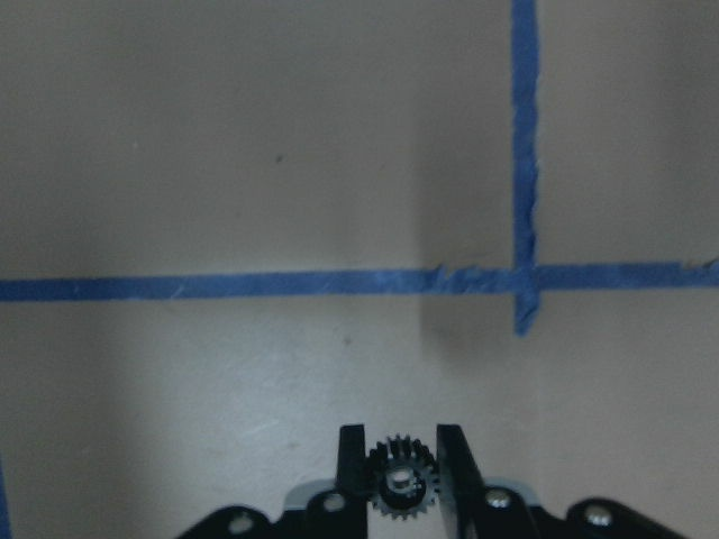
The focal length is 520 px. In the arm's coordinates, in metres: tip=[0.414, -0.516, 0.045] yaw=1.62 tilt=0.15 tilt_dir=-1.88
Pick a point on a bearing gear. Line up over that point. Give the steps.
Bearing gear: pixel (402, 466)
Going straight down, the gripper lands at: (400, 457)
Gap right in the image ≈ 0.002 m
Gap up in the image ≈ 0.000 m
Image right, in the arm's axes = (cos(yaw), sin(yaw)) = (cos(1.62), sin(1.62)) = (-0.049, 0.999)
Image up, in the arm's axes = (-sin(yaw), cos(yaw)) = (-0.999, -0.049)
Move = gap right * image right + gap up * image up = 0.002 * (-0.049, 0.999) + 0.000 * (-0.999, -0.049) = (0.000, 0.002) m
New position = tip + move = (0.414, -0.516) + (0.000, 0.002) = (0.414, -0.514) m
Distance to move = sqrt(0.000^2 + 0.002^2) = 0.002 m
Already lined up (within 0.02 m)? 0.002 < 0.02, so yes
